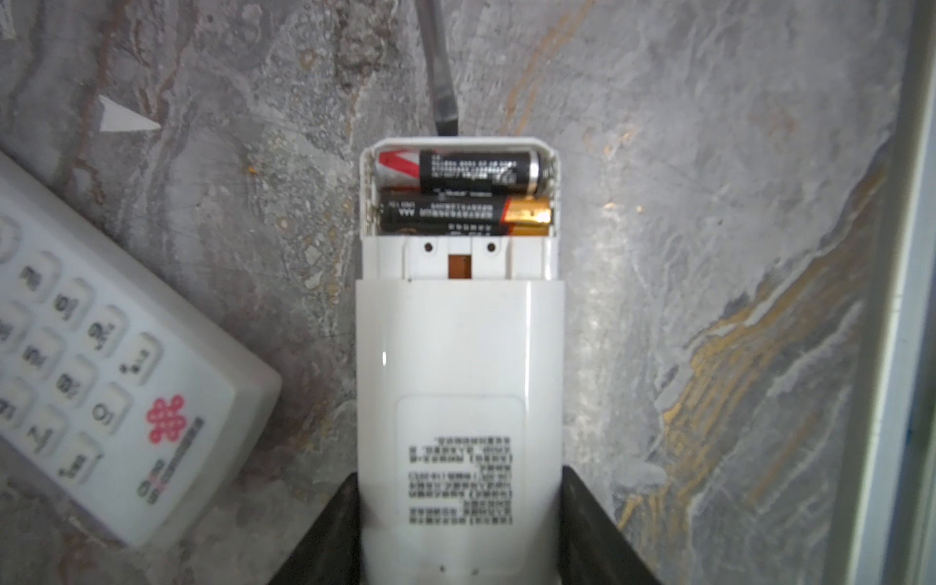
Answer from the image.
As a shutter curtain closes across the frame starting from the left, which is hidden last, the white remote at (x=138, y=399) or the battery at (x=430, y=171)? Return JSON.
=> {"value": "the battery"}
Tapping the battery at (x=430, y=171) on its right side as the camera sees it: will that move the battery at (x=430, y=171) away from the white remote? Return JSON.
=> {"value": "no"}
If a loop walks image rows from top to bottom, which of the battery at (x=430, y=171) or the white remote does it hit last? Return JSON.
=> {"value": "the white remote"}
